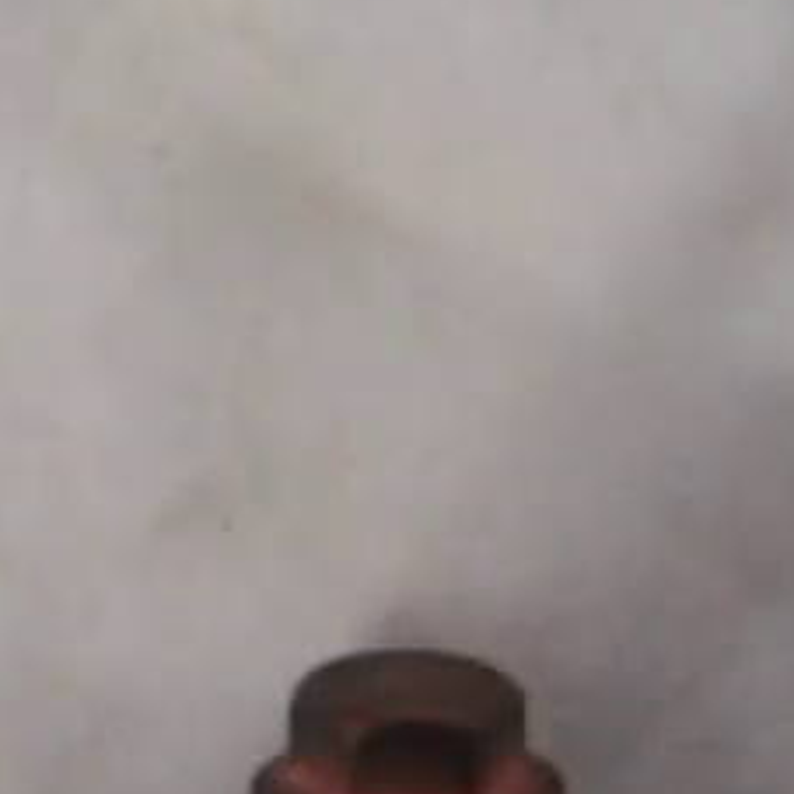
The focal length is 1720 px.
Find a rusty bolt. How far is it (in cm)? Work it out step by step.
Position in the image: (403, 760)
Edges: (281, 755), (533, 755)
Apparent span = 533 - 281 = 252 px
Physical span ≈ 1.7 cm
Depth = focal length * physical span / apparent span = 1720 * 1.7 / 252 = 11.6 cm
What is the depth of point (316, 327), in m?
0.117
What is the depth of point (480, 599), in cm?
12.0
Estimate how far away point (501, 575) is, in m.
0.120
